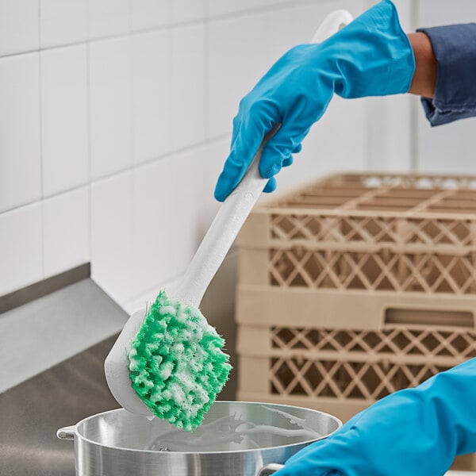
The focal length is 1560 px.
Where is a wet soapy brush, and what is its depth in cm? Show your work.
Position in the image: (178, 328)
Endpoints: (143, 413), (339, 10)
Size in the image = sqrt((339 - 143)**2 + (413 - 10)**2) = 448 px
Physical size ~ 47.0 cm
Depth = focal length * physical size / size in the image = 1560 * 47.0 / 448 = 163.7 cm
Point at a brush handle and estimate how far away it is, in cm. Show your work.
Position in the image: (236, 203)
Endpoints: (184, 303), (341, 10)
Size in the image = sqrt((341 - 184)**2 + (303 - 10)**2) = 332 px
Physical size ~ 35.4 cm
Depth = focal length * physical size / size in the image = 1560 * 35.4 / 332 = 166.3 cm
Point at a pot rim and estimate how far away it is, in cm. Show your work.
Position in the image: (212, 452)
Endpoints: (76, 435), (340, 426)
Size in the image = sqrt((340 - 76)**2 + (435 - 426)**2) = 264 px
Physical size ~ 28.7 cm
Depth = focal length * physical size / size in the image = 1560 * 28.7 / 264 = 169.6 cm
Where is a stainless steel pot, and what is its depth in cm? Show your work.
Position in the image: (197, 449)
Endpoints: (59, 437), (340, 425)
Size in the image = sqrt((340 - 59)**2 + (437 - 425)**2) = 281 px
Physical size ~ 31.5 cm
Depth = focal length * physical size / size in the image = 1560 * 31.5 / 281 = 174.9 cm
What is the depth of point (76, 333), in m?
2.026
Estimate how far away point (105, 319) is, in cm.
209.2
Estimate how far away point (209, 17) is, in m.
2.498
